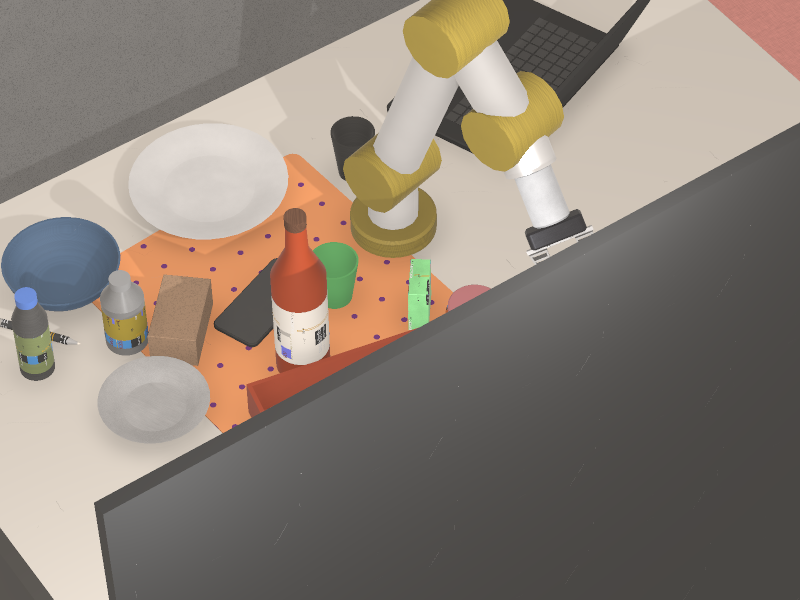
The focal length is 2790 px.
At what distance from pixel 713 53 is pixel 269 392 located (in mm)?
962

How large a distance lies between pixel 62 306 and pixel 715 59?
1099mm

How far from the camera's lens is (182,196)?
411.0 cm

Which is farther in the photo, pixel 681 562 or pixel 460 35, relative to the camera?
pixel 681 562

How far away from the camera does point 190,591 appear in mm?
3286

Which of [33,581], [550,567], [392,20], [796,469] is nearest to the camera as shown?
[33,581]

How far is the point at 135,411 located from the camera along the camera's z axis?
3.85 metres

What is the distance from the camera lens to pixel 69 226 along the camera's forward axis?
4027 millimetres

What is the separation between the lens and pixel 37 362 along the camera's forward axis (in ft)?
12.67

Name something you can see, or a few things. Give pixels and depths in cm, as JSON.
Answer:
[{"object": "plate", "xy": [208, 181], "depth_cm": 412.9}, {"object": "box", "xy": [181, 318], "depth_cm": 388.7}]

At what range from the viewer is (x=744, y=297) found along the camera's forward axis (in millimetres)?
3622

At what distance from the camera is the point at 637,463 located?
3739 mm

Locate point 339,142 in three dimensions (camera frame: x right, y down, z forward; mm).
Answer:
(-89, -233, 4123)

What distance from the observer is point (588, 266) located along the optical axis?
3.35 metres

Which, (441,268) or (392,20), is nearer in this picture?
(441,268)

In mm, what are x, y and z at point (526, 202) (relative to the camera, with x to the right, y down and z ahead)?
(172, -133, 3802)

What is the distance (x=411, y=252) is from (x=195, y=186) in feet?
1.14

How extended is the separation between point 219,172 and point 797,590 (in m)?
1.10
